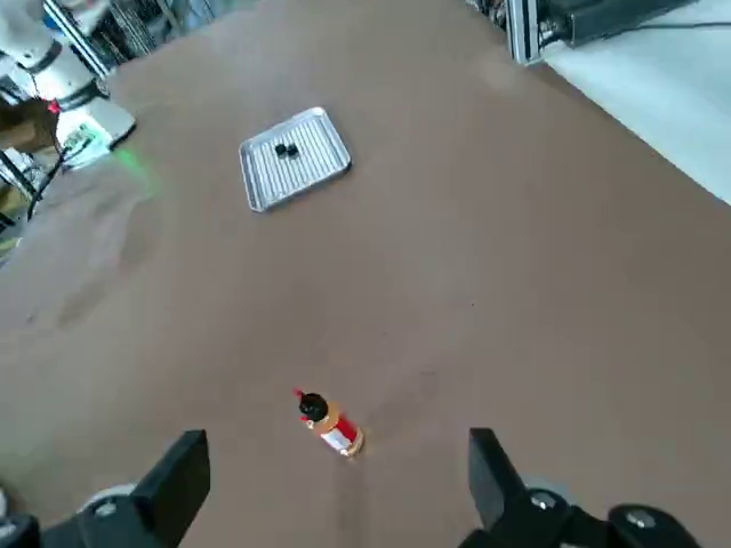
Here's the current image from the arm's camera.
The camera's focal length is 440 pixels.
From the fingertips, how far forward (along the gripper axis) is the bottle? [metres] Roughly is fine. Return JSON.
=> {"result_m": 0.24}
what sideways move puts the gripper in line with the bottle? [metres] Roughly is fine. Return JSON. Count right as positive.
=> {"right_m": -0.03}
